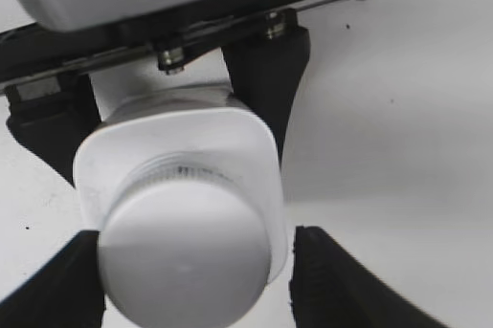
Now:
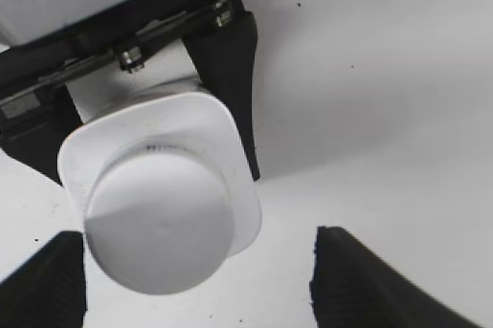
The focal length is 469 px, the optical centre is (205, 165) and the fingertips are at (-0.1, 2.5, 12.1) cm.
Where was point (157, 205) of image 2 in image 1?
[183, 240]
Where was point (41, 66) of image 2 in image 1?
[70, 50]
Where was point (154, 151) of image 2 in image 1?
[186, 175]
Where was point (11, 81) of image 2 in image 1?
[33, 60]
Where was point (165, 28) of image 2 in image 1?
[209, 29]
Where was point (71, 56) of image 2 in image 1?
[106, 45]
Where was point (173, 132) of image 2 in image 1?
[209, 150]
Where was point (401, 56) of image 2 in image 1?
[445, 97]
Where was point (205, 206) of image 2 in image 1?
[236, 244]
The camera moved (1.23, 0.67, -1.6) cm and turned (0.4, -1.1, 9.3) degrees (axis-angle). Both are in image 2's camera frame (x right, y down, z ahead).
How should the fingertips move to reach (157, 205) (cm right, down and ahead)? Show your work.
Match in image 1: (183, 240)
Lens distortion: small
Without the rotation = (183, 240) rotated by (-0.4, 1.1, -9.3) degrees = (205, 245)
Parallax in x = 205 − 157 = 48 px
Pixels from centre = 205 − 205 = 0 px
Depth = (focal length × move right − pixels from centre × move ahead) ÷ parallax = (469 × 1.23 − 0 × (-1.6)) ÷ 48 = (576.87 − 0) ÷ 48 = 576.87 ÷ 48 = 12.0 cm
Right of the camera = (x − centre x) × depth ÷ focal length = (157 − 205) × 12.0 ÷ 469 = -1.2 cm
Down from the camera = (y − centre y) × depth ÷ focal length = (205 − 165) × 12.0 ÷ 469 = 1.0 cm
Offset = (right, down, depth) − fingertips = (-1.2, 1.0, 12.0) − (-0.1, 2.5, 12.1) = (-1.1, -1.5, -0.1) cm
Between the fingers? maybe
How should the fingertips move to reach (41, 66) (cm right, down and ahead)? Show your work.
Match in image 1: (70, 50)
Lens distortion: small
Without the rotation = (70, 50) rotated by (-0.4, 1.1, -9.3) degrees = (63, 77)
Parallax in x = 63 − 41 = 22 px
Pixels from centre = 63 − 205 = -142 px
Depth = (focal length × move right − pixels from centre × move ahead) ÷ parallax = (469 × 1.23 − (-142) × (-1.6)) ÷ 22 = (576.87 − 227.2) ÷ 22 = 349.67 ÷ 22 = 15.9 cm
Right of the camera = (x − centre x) × depth ÷ focal length = (41 − 205) × 15.9 ÷ 469 = -5.6 cm
Down from the camera = (y − centre y) × depth ÷ focal length = (66 − 165) × 15.9 ÷ 469 = -3.4 cm
Offset = (right, down, depth) − fingertips = (-5.6, -3.4, 15.9) − (-0.1, 2.5, 12.1) = (-5.5, -5.9, 3.8) cm
Between the fingers? no
